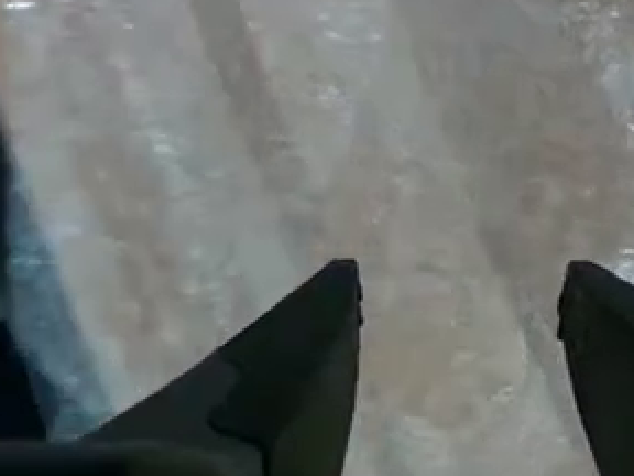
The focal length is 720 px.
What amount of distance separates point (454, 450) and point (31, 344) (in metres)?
0.109

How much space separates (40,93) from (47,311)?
55mm

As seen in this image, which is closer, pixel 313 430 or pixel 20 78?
pixel 313 430

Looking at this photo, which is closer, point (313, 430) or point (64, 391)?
point (313, 430)

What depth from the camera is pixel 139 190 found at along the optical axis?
181 mm

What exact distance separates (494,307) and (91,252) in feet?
0.328

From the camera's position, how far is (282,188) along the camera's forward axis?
170mm

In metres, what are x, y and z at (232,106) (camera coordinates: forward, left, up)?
(0.171, 0.019, 0.031)

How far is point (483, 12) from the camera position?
0.151 m

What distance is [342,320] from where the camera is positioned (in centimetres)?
8.7

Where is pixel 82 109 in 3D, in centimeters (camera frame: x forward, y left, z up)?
(18.3, 5.7, 3.2)

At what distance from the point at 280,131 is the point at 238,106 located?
0.012 metres

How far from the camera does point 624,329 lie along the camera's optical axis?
0.080 m

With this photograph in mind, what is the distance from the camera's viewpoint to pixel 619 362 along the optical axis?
0.082 m

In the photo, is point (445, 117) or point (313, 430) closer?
point (313, 430)

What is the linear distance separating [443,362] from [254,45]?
0.281 feet

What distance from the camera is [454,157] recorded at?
15.7cm

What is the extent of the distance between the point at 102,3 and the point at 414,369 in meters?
0.116

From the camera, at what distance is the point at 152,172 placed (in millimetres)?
179

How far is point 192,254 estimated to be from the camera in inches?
7.03

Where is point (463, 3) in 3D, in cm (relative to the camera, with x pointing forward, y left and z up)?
(15.2, -3.2, 5.2)
